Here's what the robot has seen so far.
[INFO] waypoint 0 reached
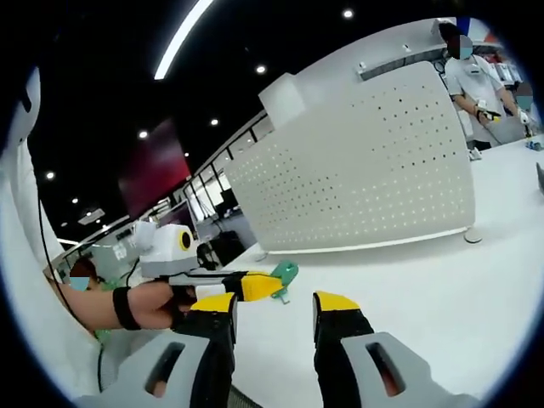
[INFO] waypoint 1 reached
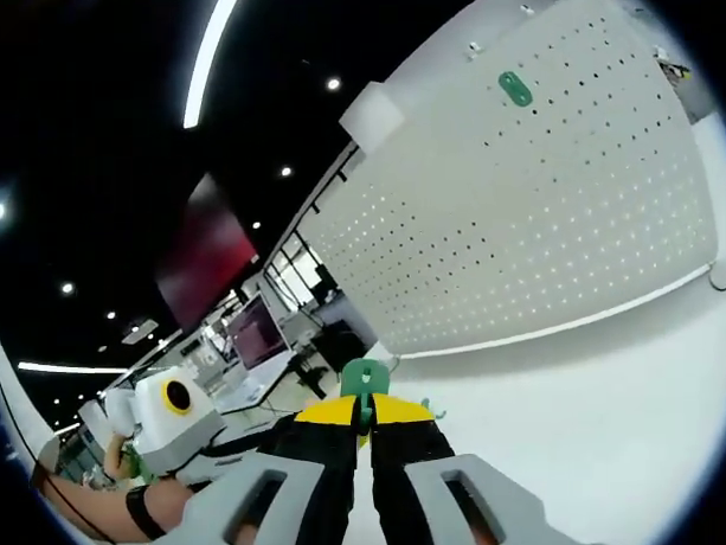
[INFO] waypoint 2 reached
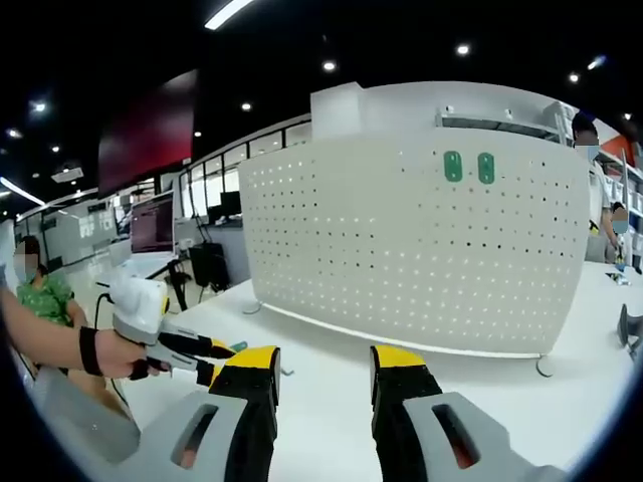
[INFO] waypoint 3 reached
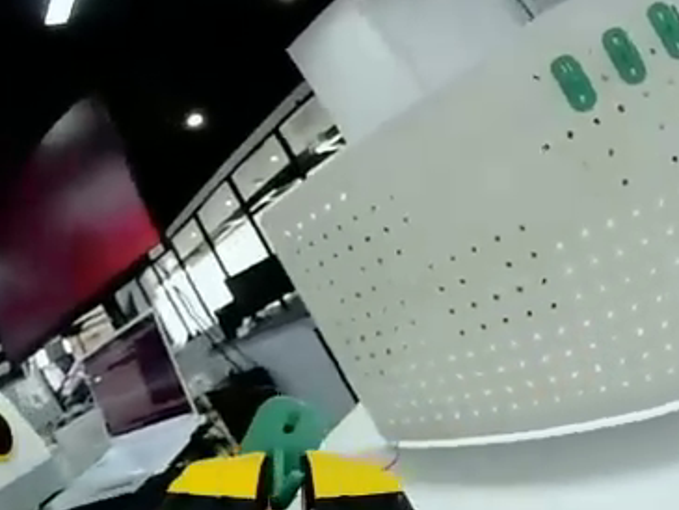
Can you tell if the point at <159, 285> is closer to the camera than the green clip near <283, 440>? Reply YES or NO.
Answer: NO.
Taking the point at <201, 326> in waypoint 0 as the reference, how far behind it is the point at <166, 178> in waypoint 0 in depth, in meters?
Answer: Roughly 0.695 m.
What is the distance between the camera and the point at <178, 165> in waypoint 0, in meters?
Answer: Roughly 0.728 m.
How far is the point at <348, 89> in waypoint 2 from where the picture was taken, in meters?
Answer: Roughly 2.248 m.
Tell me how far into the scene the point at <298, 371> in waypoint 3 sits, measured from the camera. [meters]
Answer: Roughly 2.351 m.
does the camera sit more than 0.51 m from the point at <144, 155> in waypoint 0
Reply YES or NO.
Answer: YES.
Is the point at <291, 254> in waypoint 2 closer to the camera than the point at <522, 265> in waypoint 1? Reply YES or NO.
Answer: NO.
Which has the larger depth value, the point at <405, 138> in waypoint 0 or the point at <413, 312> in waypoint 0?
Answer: The point at <405, 138> in waypoint 0.
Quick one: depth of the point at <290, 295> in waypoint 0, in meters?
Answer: Roughly 0.384 m.
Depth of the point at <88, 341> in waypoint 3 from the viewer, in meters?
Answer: Roughly 4.691 m.
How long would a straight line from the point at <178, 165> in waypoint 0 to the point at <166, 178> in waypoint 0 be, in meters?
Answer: Roughly 0.109 m.
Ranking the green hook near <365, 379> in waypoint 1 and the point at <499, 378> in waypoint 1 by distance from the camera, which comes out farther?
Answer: The point at <499, 378> in waypoint 1.
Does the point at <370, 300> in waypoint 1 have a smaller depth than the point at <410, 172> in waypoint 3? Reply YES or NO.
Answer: NO.
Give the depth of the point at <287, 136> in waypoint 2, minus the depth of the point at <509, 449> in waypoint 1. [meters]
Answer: 3.490 m.
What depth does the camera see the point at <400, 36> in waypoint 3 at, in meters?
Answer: Roughly 2.583 m.
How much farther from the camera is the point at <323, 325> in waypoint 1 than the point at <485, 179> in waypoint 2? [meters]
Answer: 2.689 m.
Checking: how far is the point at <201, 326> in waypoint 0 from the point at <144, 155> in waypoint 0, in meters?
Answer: Roughly 1.025 m.
